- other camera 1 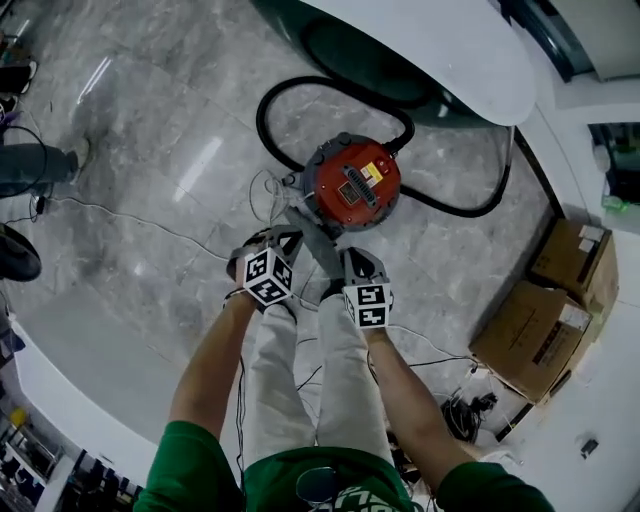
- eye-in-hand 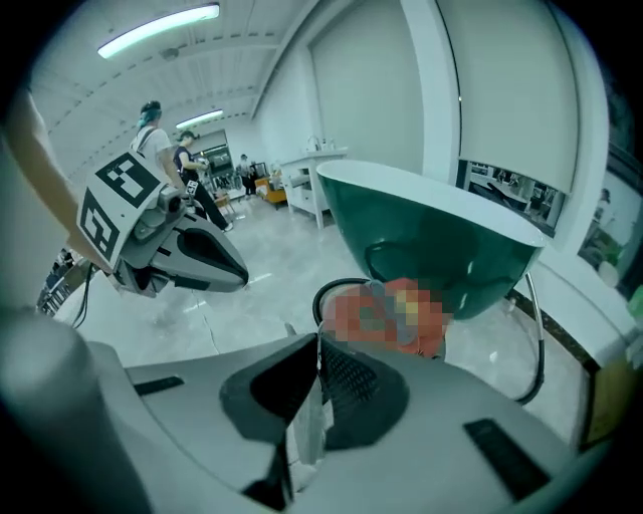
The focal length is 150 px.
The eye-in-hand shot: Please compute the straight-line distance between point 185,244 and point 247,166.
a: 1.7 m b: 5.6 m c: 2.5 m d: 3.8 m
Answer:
b
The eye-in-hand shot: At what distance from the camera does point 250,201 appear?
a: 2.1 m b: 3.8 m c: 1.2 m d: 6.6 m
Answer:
b
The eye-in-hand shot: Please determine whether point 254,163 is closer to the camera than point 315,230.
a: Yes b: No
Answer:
b
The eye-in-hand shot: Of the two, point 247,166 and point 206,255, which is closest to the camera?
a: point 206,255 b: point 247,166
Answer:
a
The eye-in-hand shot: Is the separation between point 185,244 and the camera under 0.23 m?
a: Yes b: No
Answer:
a
